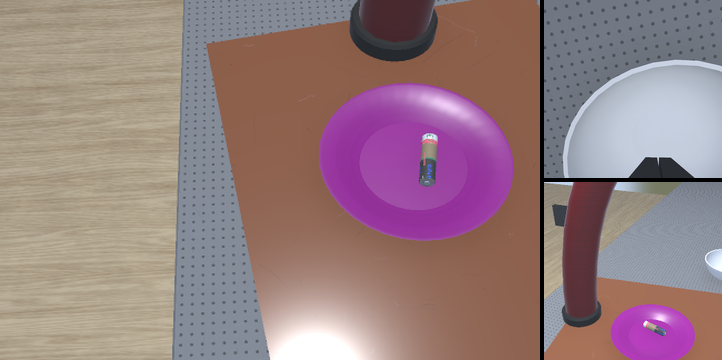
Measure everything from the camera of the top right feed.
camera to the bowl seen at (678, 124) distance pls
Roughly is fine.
20 centimeters

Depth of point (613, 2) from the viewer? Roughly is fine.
17 centimeters

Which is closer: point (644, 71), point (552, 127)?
point (644, 71)

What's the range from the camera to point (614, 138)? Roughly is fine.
20 centimeters

